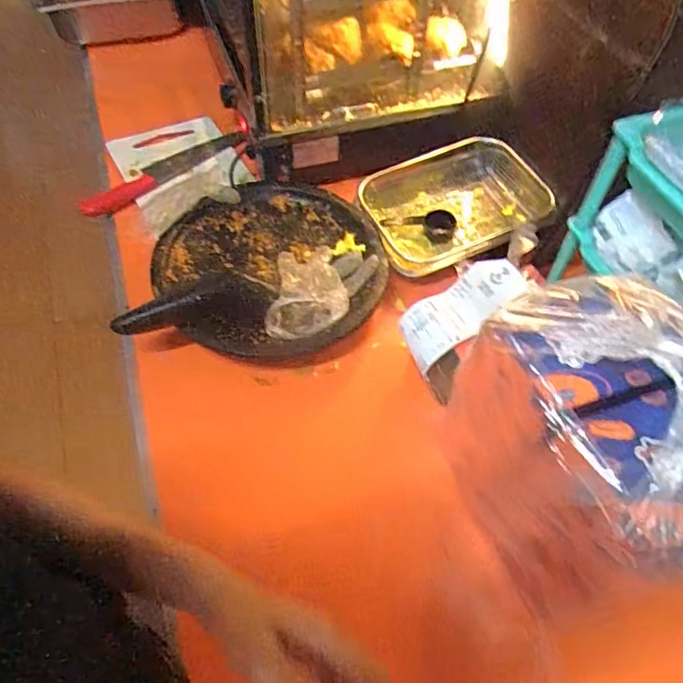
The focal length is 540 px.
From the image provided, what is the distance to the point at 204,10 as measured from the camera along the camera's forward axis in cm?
114.9

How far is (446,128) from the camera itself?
0.95 m

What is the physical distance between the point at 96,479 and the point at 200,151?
65.8 cm

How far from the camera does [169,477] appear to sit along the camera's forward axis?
28.11 inches

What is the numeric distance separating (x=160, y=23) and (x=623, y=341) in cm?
126.9

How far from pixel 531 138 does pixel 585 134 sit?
0.10 meters

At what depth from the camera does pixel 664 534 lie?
15.22 inches

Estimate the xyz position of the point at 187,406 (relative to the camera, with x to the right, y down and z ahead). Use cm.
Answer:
(-20.8, 8.8, 73.0)

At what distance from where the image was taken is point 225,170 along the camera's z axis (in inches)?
38.79

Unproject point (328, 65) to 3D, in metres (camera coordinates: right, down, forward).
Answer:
(-0.022, -0.453, 0.884)

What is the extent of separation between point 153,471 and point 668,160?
684 mm

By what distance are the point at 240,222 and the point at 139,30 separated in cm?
77.5

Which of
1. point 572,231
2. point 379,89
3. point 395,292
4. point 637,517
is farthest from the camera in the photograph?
point 379,89

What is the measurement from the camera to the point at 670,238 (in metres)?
0.58

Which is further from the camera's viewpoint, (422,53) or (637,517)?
(422,53)

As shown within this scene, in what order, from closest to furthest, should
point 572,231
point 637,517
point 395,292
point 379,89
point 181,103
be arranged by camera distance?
point 637,517
point 572,231
point 395,292
point 379,89
point 181,103

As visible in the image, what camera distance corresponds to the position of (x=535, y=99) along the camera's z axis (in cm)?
93.0

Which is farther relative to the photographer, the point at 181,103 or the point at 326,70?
the point at 181,103

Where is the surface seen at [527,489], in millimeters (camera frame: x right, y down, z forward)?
(179, 143, 518)

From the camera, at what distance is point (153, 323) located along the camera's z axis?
718 mm

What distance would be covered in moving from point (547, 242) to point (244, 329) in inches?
18.51

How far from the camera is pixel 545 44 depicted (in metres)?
0.88

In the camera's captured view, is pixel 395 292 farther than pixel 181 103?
No
